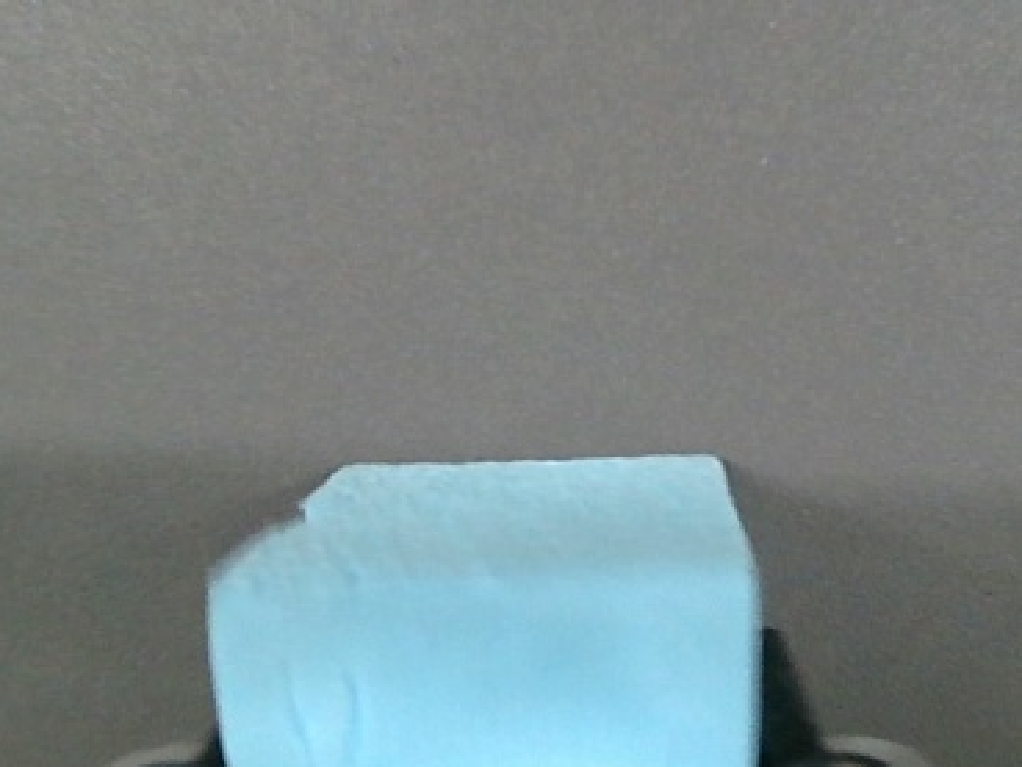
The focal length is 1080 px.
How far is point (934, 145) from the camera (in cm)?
16.8
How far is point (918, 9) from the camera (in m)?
0.167
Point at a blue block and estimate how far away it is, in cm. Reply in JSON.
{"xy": [486, 668], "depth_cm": 11.4}
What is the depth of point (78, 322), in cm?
17.5
